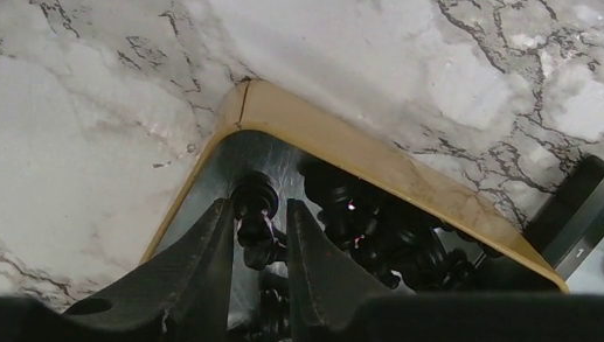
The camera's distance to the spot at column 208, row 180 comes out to 0.179 m.
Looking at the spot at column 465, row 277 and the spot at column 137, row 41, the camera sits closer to the spot at column 137, row 41.
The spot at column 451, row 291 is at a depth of 0.192 m.
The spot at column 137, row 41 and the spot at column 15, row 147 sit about 0.059 m from each other.
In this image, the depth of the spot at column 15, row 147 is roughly 0.173 m.
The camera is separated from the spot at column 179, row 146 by 0.177 m.
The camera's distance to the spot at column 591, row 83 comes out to 0.176 m.
